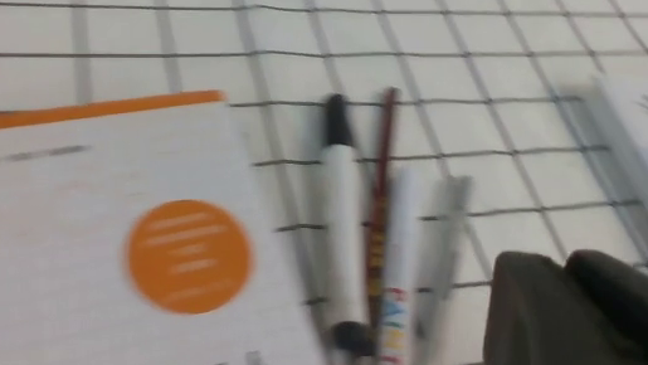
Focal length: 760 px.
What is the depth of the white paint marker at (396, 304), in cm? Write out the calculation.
True size ~ 1.4 cm
Edges: (381, 304), (413, 305)
Size in pixels = sqrt((413 - 381)**2 + (305 - 304)**2) = 32 px
Distance from the camera = focal length * true size / size in pixels = 760 * 1.4 / 32 = 33.2 cm
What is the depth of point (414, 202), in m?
0.383
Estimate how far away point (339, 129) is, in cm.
40.0
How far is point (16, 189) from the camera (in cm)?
29.9
